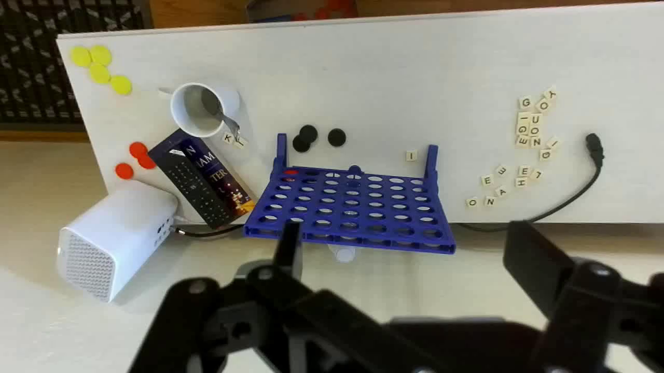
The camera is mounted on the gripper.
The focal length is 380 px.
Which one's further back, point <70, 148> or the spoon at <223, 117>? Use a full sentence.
In this photo, of point <70, 148> and the spoon at <223, 117>, the more distant one is point <70, 148>.

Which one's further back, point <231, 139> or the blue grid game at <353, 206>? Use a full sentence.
In this photo, of point <231, 139> and the blue grid game at <353, 206>, the more distant one is point <231, 139>.

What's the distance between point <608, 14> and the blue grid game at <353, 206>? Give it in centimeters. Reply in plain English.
Straight-line distance, point <608, 14> to the blue grid game at <353, 206>: 46.1 centimeters.

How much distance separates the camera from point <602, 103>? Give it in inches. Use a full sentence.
From where the picture was taken, point <602, 103> is about 23.7 inches away.

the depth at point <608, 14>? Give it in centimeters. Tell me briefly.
Looking through the camera, point <608, 14> is about 54.9 centimeters away.

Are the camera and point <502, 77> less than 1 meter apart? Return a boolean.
true

